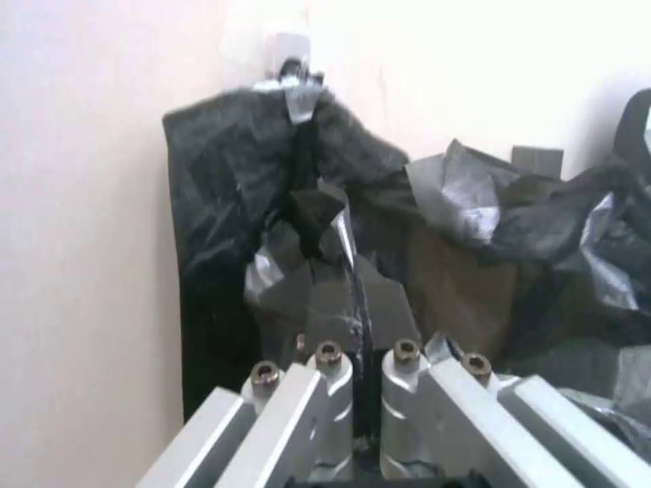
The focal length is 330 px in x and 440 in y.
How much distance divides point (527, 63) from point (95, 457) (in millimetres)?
831

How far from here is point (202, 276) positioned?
32.5 cm

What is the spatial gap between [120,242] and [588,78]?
3.031 ft

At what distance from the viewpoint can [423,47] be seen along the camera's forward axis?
499 millimetres

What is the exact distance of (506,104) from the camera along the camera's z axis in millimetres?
604

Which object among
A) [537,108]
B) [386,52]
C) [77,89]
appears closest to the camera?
[77,89]

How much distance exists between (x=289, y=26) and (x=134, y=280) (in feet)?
0.963

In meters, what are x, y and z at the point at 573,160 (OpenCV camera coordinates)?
(0.563, -0.147, 0.731)

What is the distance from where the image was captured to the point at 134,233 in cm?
36.3

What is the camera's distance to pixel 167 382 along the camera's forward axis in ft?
1.346

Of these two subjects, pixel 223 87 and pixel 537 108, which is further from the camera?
pixel 537 108

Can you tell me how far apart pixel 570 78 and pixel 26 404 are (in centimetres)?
98.6

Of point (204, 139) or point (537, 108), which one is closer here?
point (204, 139)

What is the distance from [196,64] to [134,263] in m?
0.183

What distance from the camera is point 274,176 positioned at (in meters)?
0.377

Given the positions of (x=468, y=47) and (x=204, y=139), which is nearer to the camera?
(x=204, y=139)

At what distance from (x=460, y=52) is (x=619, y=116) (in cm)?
56.0

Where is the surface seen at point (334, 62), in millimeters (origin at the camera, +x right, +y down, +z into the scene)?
(13, -185, 438)

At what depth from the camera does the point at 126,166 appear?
1.143 ft

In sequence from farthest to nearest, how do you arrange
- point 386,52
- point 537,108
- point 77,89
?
point 537,108, point 386,52, point 77,89

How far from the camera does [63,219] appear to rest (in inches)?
12.98

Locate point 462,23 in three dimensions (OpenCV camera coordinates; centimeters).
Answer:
(22.2, -27.2, 52.5)

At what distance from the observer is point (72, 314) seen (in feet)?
1.140
